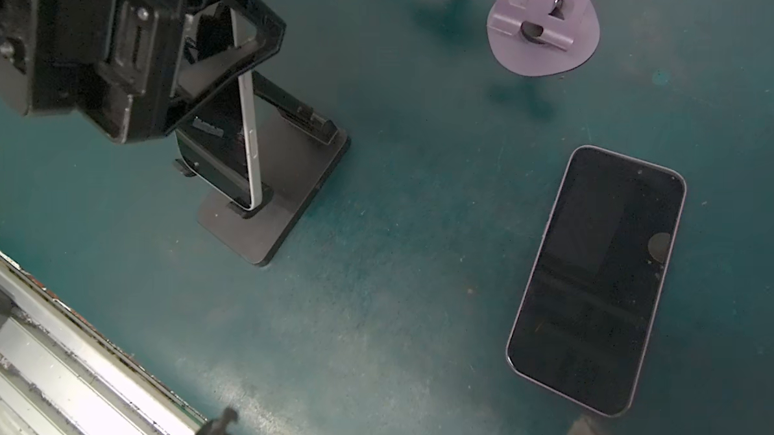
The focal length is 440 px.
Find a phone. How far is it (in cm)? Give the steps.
Location: (580, 332)
Opposite edges: (562, 395), (635, 159)
Apparent span = √((635 − 562)² + (395 − 159)²) = 247 px
Physical span ≈ 14.7 cm
Depth = focal length × physical span / apparent span = 440 × 14.7 / 247 = 26.2 cm
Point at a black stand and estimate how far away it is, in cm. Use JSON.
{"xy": [303, 144], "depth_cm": 33.6}
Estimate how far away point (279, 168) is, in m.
0.332
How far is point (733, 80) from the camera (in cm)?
30.3
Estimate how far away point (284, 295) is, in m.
0.301
